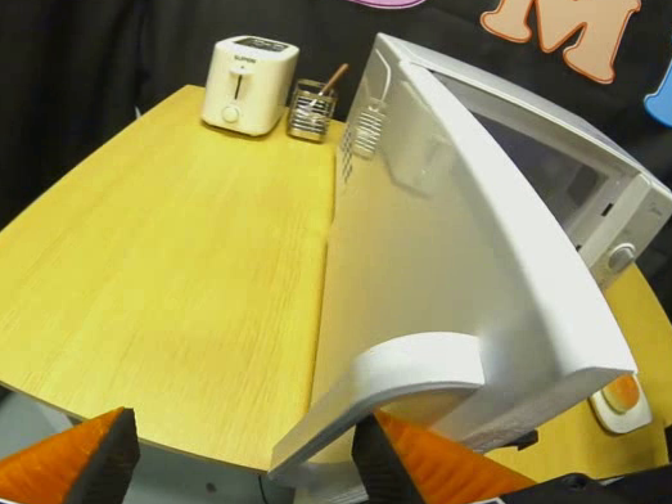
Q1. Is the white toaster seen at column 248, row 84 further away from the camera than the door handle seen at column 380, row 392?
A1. Yes.

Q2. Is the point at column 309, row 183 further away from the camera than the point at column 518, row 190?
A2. Yes.

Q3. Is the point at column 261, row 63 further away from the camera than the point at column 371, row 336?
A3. Yes.

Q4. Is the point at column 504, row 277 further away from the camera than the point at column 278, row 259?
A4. No.

